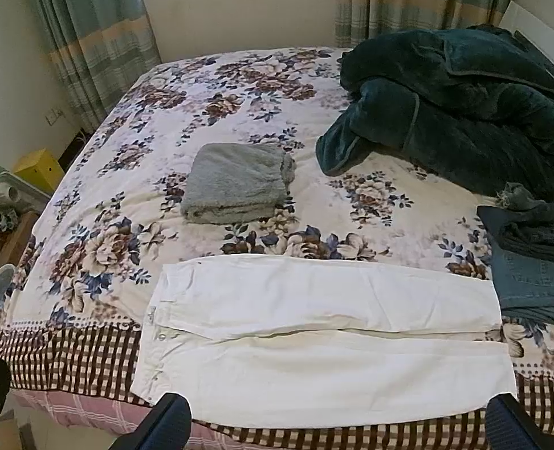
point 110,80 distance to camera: 83.2 inches
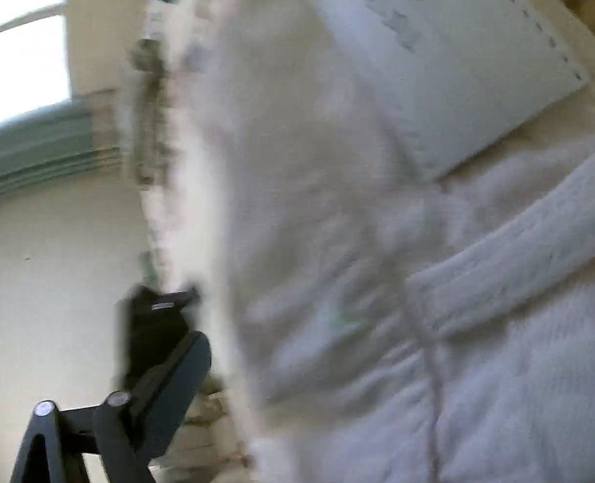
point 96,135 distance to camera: 72.4 inches
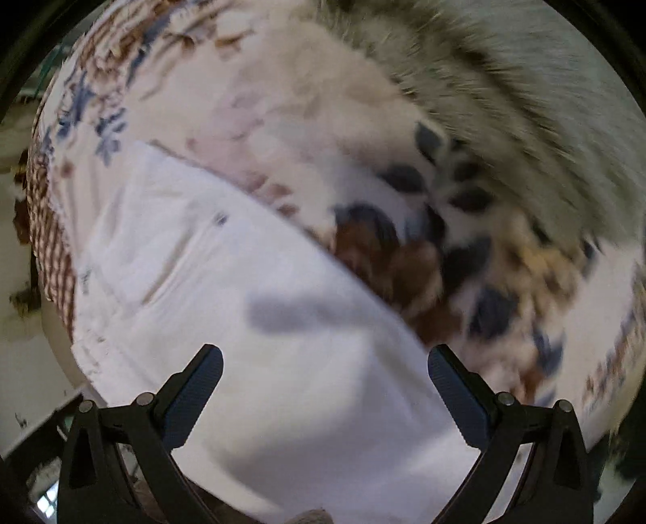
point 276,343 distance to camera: 6.8 inches
